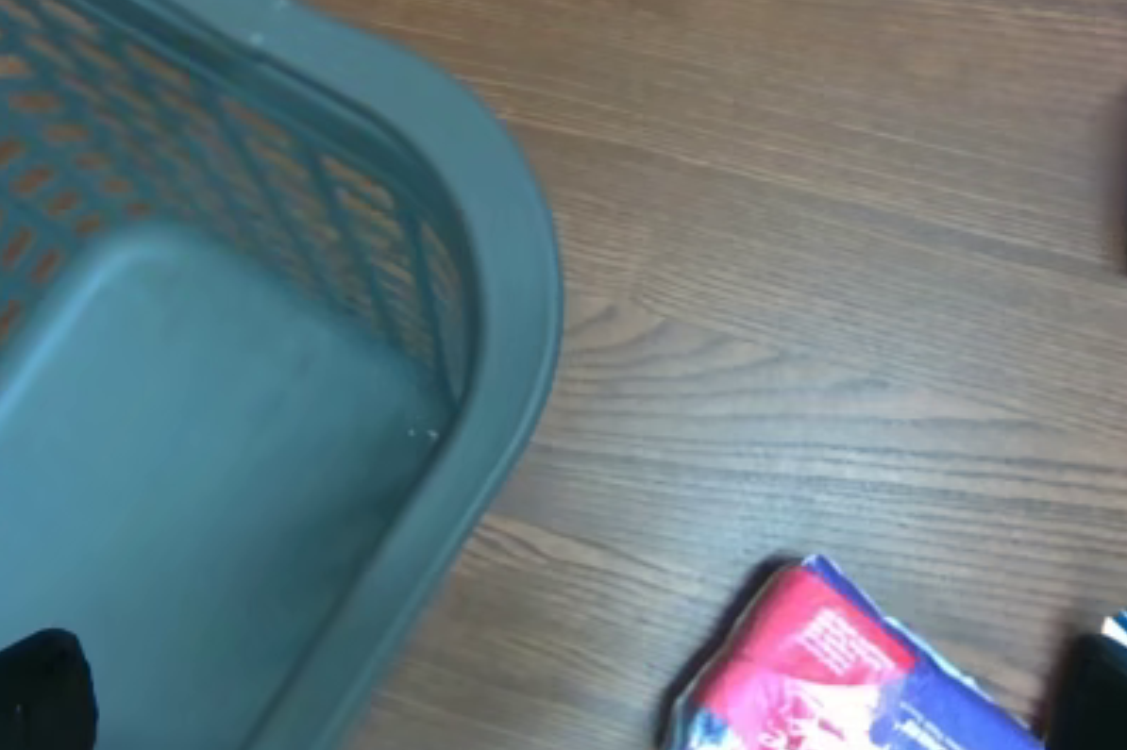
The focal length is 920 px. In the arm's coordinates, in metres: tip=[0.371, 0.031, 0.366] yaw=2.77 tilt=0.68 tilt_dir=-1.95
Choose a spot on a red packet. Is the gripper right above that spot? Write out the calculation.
Red packet: pixel (865, 740)
Spot straight below the gripper: (547, 589)
Offset right in the picture ~ 0.135 m
Offset up in the picture ~ -0.059 m
Picture right, in the arm's axes = (cos(yaw), sin(yaw)) = (cos(2.77), sin(2.77)) = (-0.932, 0.363)
Picture up, in the arm's axes = (-sin(yaw), cos(yaw)) = (-0.363, -0.932)
Move = offset right * picture right + offset up * picture up = 0.135 * (-0.932, 0.363) + (-0.059) * (-0.363, -0.932) = (-0.104, 0.104) m
Target = tip + move = (0.371, 0.031) + (-0.104, 0.104) = (0.267, 0.135) m
Distance to move = sqrt((-0.104)**2 + 0.104**2) = 0.147 m
Lined up (within 0.02 m)? 0.147 >= 0.02, so no
